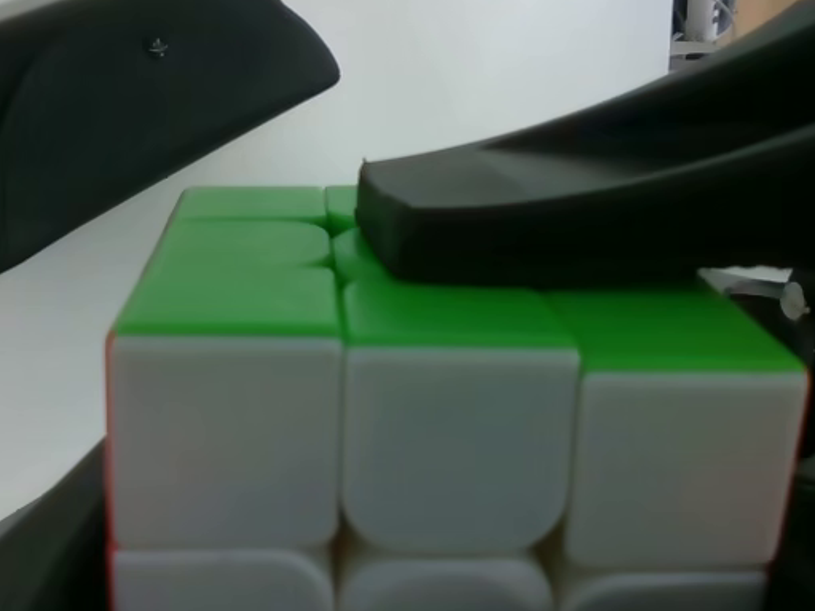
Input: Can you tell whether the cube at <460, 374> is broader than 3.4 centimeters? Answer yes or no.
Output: No.
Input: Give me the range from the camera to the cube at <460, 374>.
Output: 7 centimeters.
